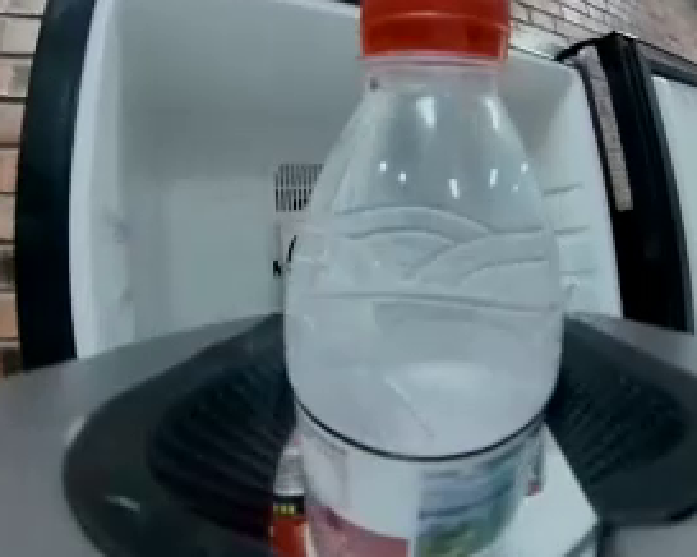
the bottle at (419, 325) depth (from camera): 6.6 centimeters
nearest pick (the spot at pixel (608, 404), the spot at pixel (44, 95)): the spot at pixel (608, 404)
camera range to the spot at pixel (225, 456): 7.5 centimeters
closer one (the spot at pixel (47, 190), the spot at pixel (292, 136)): the spot at pixel (47, 190)
the spot at pixel (169, 54) observed depth: 19.0 centimeters
distance the bottle at (419, 325) to the spot at pixel (47, 190): 14.4 centimeters
